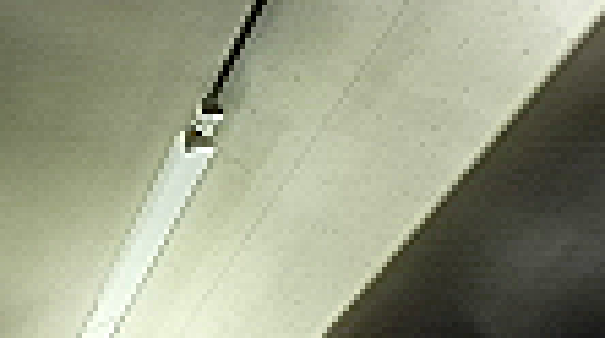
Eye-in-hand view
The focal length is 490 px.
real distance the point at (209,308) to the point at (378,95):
57.7 centimetres
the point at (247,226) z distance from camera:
91.4 centimetres
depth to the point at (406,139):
73.8 centimetres
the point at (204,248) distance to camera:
97.1 centimetres
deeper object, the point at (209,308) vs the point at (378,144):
the point at (209,308)
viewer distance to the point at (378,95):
74.4 centimetres
